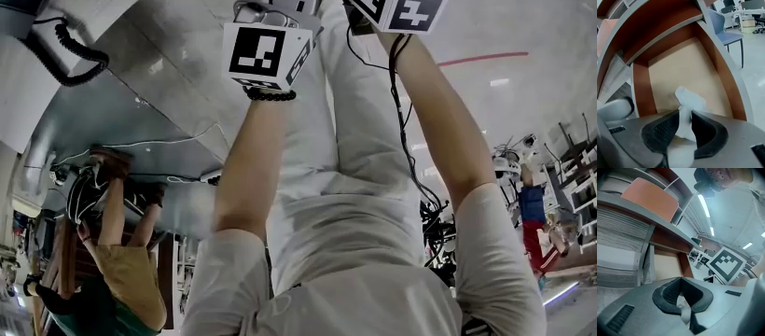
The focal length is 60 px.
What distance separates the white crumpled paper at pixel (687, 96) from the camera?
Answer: about 4.9 inches
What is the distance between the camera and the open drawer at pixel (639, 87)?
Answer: about 5.4 inches
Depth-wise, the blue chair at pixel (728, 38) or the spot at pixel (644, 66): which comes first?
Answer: the spot at pixel (644, 66)
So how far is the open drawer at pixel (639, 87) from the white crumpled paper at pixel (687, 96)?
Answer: about 4.4 inches
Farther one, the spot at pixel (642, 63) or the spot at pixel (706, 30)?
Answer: the spot at pixel (642, 63)
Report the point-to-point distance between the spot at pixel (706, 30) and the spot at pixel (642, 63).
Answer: about 7.1 inches
